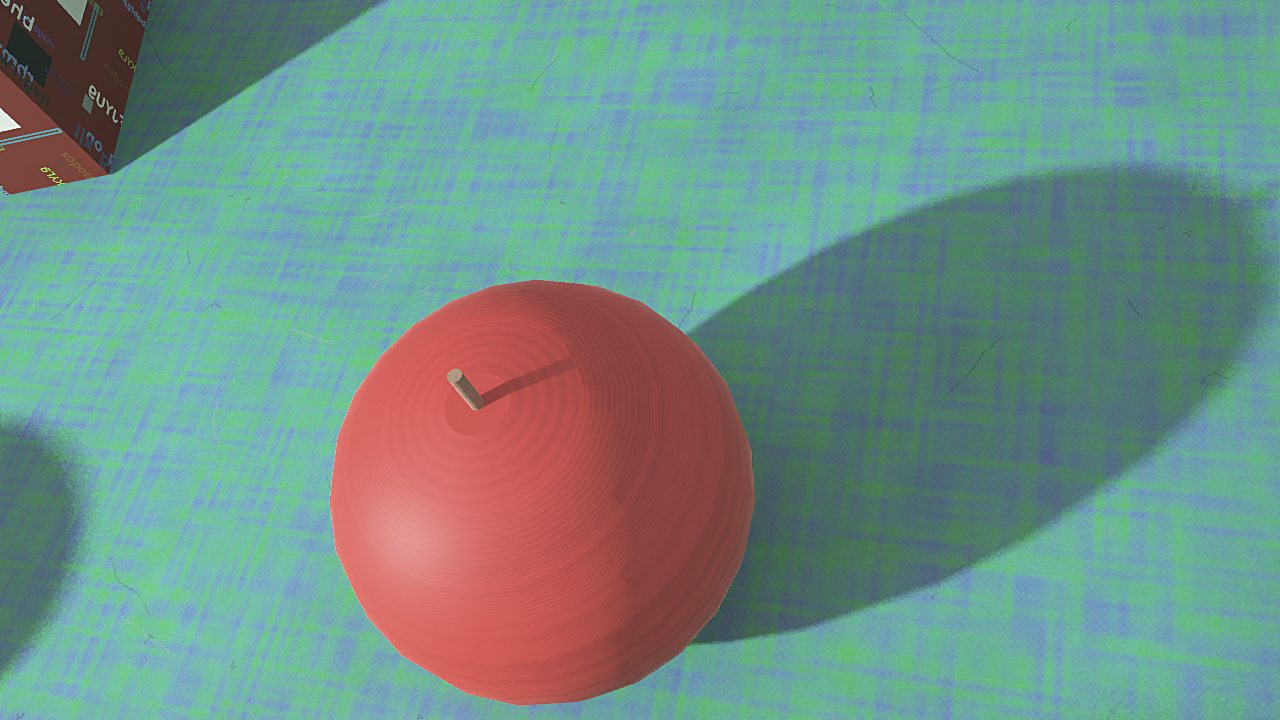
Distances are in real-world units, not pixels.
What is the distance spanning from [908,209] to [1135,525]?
9.2 centimetres

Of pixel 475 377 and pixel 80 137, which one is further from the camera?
pixel 80 137

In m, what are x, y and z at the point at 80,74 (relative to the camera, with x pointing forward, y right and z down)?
(0.341, -0.172, -0.088)

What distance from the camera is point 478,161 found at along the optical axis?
12.36 inches

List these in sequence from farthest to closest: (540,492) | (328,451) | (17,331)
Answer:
(17,331) → (328,451) → (540,492)

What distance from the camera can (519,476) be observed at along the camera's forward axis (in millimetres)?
179

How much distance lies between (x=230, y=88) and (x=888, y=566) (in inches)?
10.07

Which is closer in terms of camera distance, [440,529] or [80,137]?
[440,529]

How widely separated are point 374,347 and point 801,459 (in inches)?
4.62

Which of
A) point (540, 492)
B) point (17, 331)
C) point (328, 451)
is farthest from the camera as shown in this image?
point (17, 331)

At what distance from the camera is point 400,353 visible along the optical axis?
20.1 centimetres

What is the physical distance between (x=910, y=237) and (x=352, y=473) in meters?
0.15

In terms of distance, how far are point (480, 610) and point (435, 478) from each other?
23mm

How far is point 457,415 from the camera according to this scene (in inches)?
7.28

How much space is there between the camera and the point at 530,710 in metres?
0.23

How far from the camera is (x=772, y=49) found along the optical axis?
0.31 m

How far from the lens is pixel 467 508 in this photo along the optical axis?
7.05 inches

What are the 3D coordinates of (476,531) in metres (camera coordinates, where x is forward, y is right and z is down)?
(0.179, -0.026, 0.028)

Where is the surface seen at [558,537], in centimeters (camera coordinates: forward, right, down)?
(17.8, -1.3, 2.9)

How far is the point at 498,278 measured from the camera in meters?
0.29

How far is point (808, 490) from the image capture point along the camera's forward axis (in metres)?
0.24

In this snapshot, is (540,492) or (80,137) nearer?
(540,492)

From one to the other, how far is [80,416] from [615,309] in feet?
0.60
